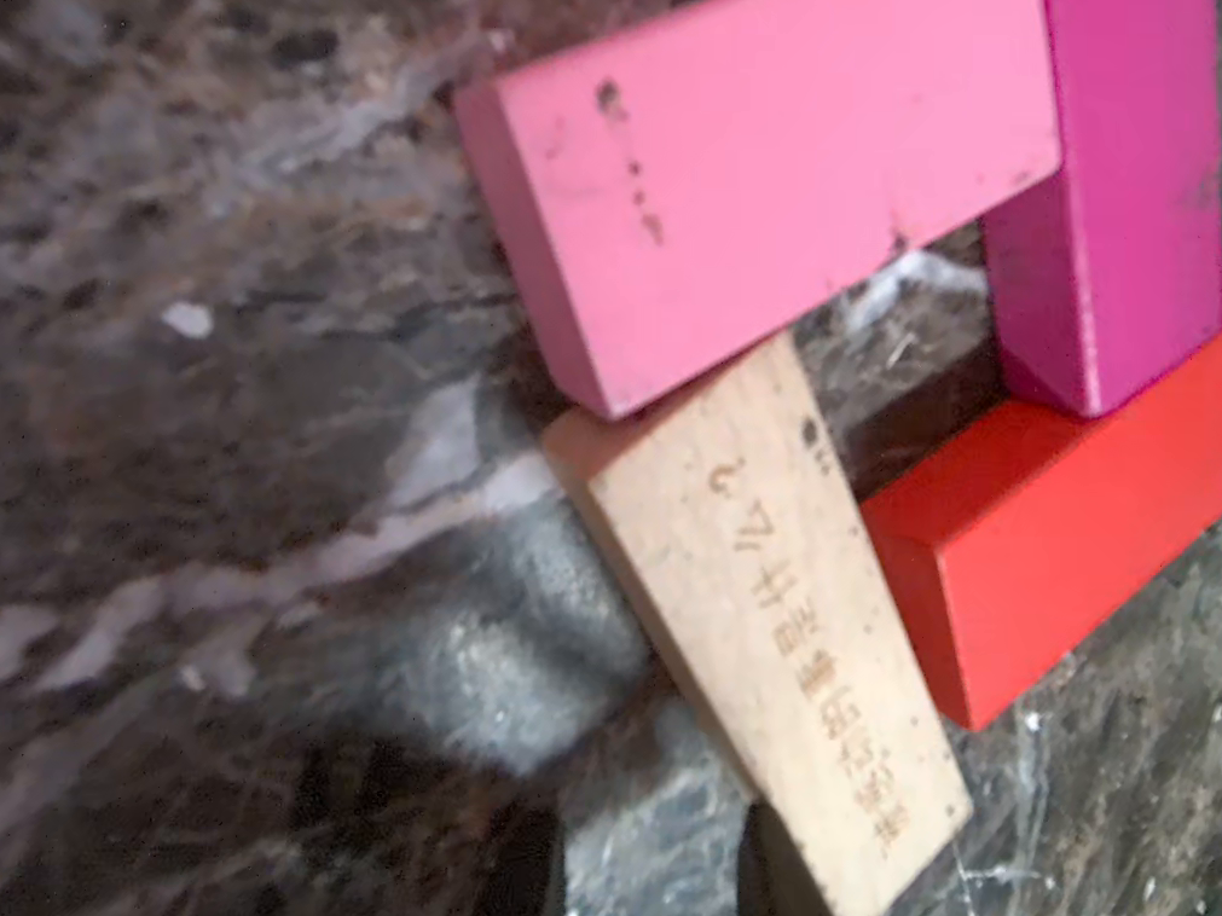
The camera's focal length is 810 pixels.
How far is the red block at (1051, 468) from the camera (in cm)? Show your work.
True span ≈ 3.2 cm
Opposite edges: (1003, 401), (1138, 590)
Span in pixels = sqrt((1138 - 1003)^2 + (590 - 401)^2) = 232 px
Depth = focal length * true span / span in pixels = 810 * 3.2 / 232 = 11.2 cm
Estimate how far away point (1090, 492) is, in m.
0.108
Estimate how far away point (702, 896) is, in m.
0.111
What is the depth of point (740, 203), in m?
0.074
